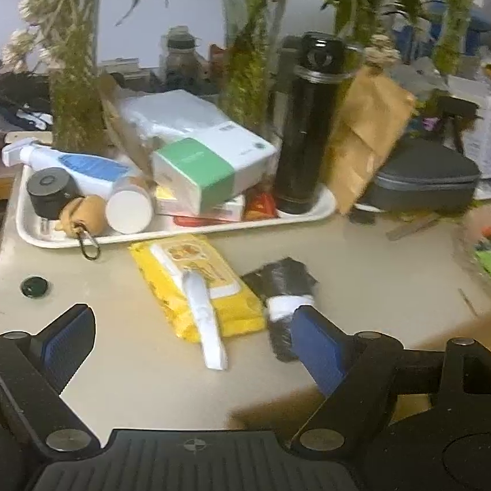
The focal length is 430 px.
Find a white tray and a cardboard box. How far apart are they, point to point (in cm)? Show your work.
White tray: at (36, 229), depth ≈ 50.2 cm
Cardboard box: at (215, 165), depth ≈ 50.0 cm
Offset across the image ≈ 23.2 cm
Depth offset = 50.2 − 50.0 = 0.2 cm
Total distance = √(offset across the image² + depth offset²) = √(23.2² + 0.2²) = 23.2 cm
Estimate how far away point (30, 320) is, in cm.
39.7
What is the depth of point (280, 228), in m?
0.553
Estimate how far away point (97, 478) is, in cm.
5.1
